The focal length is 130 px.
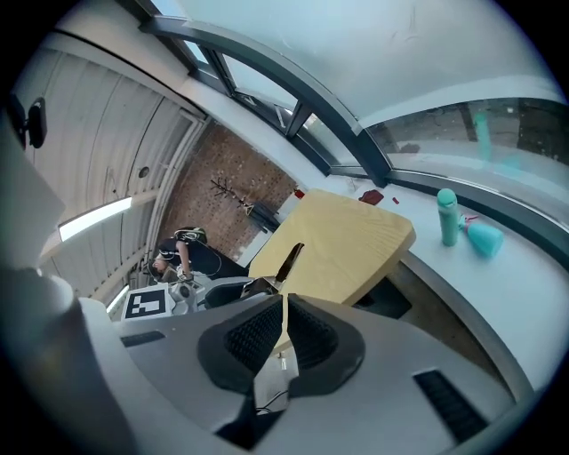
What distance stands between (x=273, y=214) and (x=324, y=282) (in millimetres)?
2510

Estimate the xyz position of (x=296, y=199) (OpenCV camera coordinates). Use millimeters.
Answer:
(244, -604, 2817)

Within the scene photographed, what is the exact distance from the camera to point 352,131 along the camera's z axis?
57.6 centimetres

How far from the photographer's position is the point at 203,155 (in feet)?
7.529

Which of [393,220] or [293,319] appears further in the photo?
[393,220]

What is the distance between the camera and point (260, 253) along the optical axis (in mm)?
825

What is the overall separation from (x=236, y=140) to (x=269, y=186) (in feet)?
3.718

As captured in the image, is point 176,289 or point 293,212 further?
point 293,212

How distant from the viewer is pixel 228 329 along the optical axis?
2.39 inches

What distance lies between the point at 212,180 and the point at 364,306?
3.021 m

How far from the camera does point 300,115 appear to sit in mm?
788

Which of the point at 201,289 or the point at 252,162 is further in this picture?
the point at 252,162

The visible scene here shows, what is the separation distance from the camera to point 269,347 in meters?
0.081

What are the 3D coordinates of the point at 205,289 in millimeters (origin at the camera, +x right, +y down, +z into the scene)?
(-132, 102, 194)

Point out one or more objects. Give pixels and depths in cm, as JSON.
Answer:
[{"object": "table", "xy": [356, 235], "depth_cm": 27.9}]

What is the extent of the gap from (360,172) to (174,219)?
372.8cm

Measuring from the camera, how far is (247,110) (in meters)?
1.228

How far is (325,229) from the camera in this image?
39.1 cm
